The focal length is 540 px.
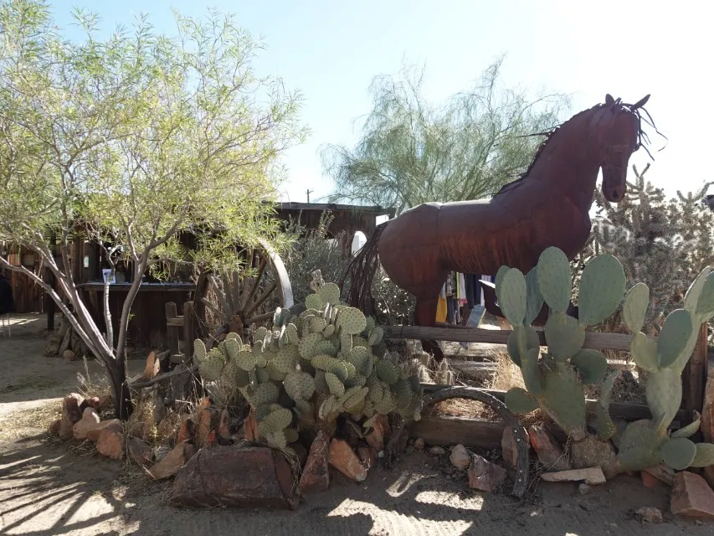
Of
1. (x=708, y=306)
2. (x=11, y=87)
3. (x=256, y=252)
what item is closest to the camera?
(x=708, y=306)

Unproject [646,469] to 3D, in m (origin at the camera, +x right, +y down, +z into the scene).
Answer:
(1.60, 1.11, 2.96)

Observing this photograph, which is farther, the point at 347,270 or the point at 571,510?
the point at 347,270

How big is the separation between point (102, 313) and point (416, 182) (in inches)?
294

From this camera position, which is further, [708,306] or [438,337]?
[438,337]

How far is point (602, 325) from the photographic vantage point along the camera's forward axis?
479 centimetres

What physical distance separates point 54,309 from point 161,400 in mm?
8177

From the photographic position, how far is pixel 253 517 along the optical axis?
2939 millimetres

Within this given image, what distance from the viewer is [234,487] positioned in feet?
9.89

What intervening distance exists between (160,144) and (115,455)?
219cm

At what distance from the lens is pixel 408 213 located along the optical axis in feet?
13.0

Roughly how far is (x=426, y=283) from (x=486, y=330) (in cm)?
62

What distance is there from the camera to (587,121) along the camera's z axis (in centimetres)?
333

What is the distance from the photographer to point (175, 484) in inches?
123

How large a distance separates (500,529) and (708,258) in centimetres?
373

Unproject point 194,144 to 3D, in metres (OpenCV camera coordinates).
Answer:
(-1.15, -0.88, 3.88)

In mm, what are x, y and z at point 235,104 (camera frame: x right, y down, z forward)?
(-870, -1175, 3910)

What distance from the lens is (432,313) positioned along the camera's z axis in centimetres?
402

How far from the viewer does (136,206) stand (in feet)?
12.7

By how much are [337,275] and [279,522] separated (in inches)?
164

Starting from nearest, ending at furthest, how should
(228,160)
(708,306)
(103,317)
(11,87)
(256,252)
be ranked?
(708,306), (11,87), (228,160), (256,252), (103,317)

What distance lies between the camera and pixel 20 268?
13.6ft

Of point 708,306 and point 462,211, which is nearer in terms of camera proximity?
point 708,306
